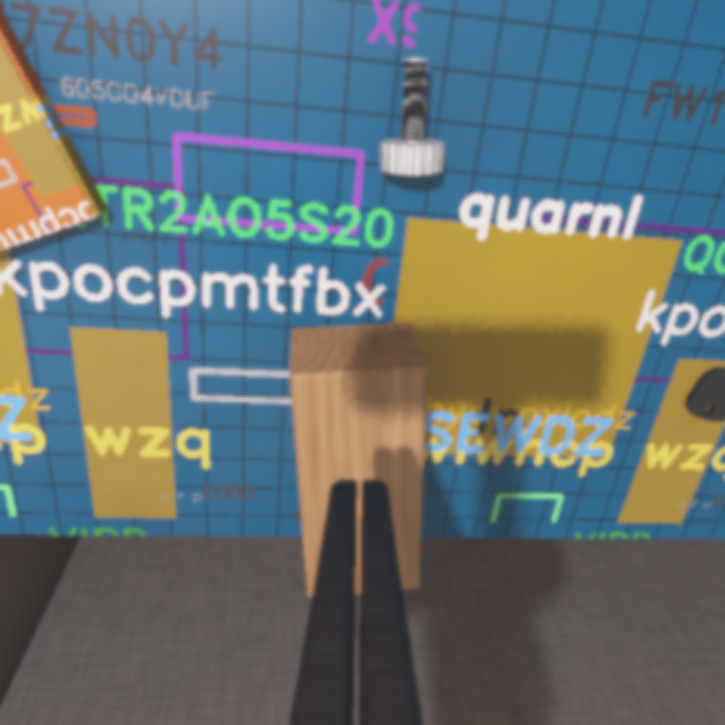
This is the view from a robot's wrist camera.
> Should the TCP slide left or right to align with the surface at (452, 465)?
That's right.
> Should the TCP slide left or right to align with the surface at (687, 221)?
That's right.
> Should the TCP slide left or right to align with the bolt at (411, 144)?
That's right.
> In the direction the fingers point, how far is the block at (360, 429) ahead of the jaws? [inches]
Close to 1.9 in.
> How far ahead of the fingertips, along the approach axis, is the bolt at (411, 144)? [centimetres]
9.0 cm along the approach axis.
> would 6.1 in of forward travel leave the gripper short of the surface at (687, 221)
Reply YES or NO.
NO
